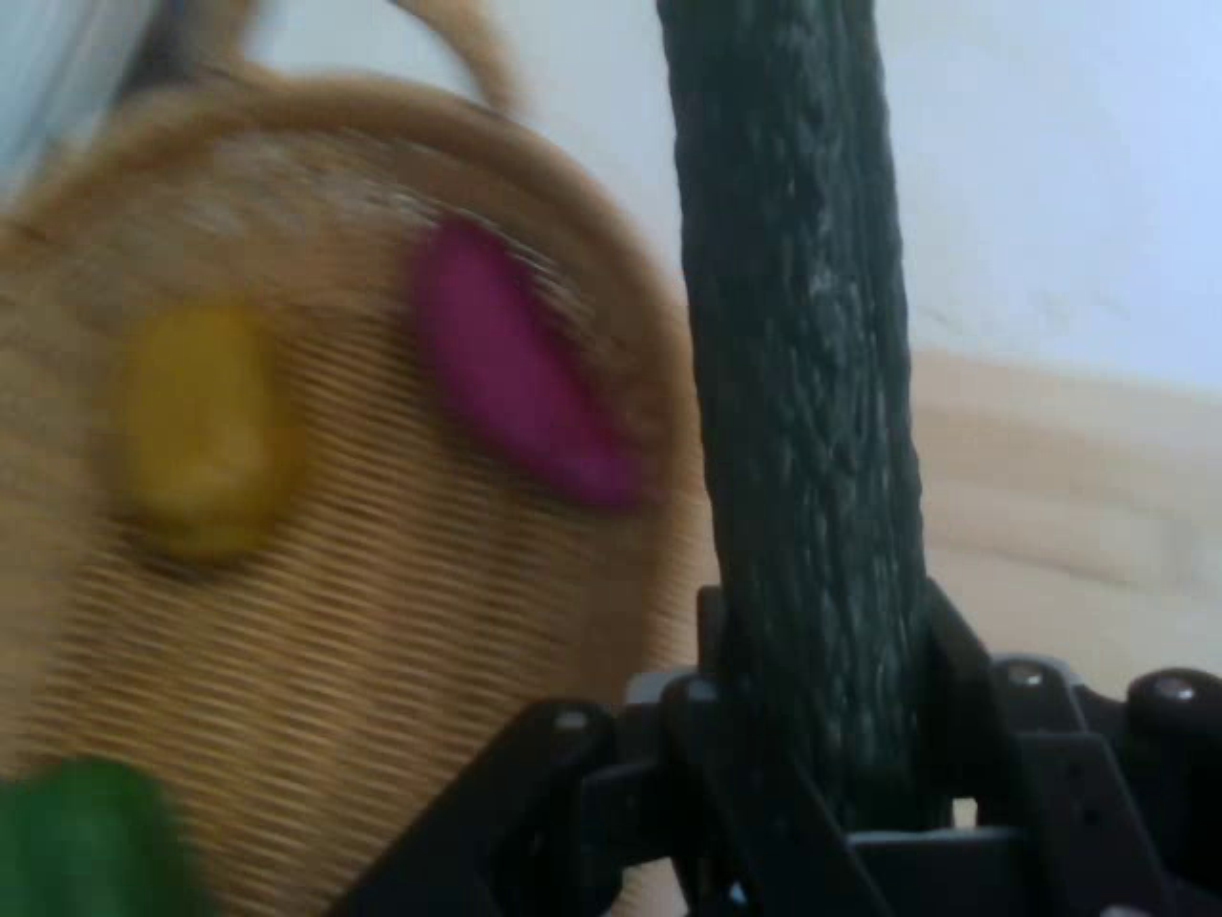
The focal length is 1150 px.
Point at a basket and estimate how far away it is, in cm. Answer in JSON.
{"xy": [342, 631], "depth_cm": 37.9}
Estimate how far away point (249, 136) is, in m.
0.402
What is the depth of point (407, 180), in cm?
40.1
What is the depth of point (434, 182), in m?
0.397
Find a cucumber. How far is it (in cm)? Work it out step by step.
Pixel: (800, 383)
Endpoints: (703, 419), (908, 398)
Span in pixels = √((908 − 703)² + (419 − 398)²) = 206 px
True span ≈ 2.6 cm
Depth = focal length × true span / span in pixels = 1150 × 2.6 / 206 = 14.5 cm
